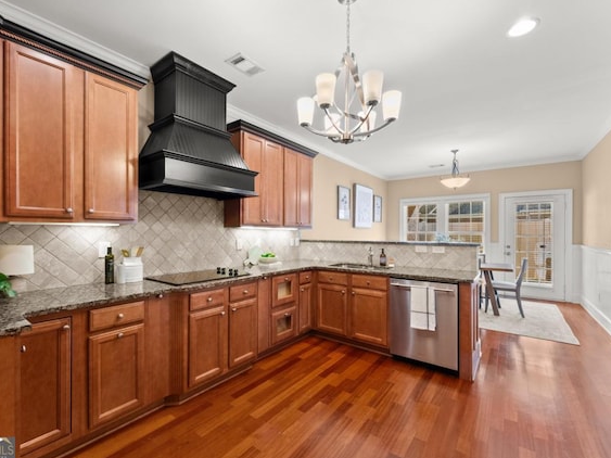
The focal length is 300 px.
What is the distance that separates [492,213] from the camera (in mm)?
6479

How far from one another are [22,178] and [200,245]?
5.10 feet

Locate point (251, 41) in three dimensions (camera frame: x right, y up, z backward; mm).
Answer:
(-426, 1451, -2277)

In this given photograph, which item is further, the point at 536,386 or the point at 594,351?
the point at 594,351

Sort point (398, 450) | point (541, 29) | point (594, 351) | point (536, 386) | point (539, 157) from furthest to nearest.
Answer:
point (539, 157)
point (594, 351)
point (536, 386)
point (541, 29)
point (398, 450)

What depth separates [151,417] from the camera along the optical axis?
2.08 metres

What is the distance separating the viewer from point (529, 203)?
20.2 ft

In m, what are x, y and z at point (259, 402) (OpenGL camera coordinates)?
(-0.36, -1.35, -2.30)

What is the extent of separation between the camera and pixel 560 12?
6.60ft

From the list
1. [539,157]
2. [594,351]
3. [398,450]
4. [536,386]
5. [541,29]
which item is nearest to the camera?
[398,450]

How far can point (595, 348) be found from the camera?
3.49 meters

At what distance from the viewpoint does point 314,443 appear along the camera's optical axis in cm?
188

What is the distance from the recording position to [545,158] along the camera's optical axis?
232 inches

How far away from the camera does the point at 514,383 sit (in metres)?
2.69

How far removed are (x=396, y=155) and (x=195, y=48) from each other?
14.0 ft

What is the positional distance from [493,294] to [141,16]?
5.41m

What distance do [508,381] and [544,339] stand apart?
153 cm

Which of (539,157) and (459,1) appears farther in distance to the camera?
(539,157)

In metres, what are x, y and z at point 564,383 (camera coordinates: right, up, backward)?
(2.26, -1.35, -2.70)

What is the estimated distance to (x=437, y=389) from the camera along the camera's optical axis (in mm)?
2571

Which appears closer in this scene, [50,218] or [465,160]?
[50,218]

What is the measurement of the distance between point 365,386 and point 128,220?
93.9 inches

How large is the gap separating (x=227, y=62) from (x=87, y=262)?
2013 millimetres
